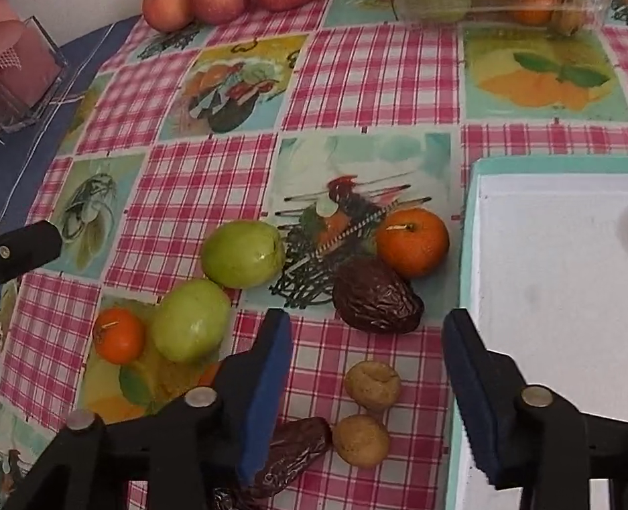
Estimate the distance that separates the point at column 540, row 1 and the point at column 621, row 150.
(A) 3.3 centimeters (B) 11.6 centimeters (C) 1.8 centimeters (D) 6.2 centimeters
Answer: (B)
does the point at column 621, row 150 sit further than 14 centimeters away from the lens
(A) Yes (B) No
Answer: (A)
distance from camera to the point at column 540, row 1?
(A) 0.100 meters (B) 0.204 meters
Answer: (B)
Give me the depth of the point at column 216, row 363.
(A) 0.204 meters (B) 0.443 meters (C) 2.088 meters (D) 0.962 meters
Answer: (A)
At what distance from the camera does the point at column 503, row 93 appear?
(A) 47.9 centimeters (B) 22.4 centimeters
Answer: (B)
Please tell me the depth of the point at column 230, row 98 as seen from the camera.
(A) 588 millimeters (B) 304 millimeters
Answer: (B)
